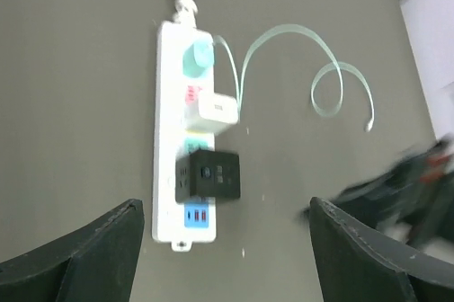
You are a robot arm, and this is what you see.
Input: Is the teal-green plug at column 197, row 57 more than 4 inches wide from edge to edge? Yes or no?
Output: no
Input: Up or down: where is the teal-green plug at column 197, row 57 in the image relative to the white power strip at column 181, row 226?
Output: up
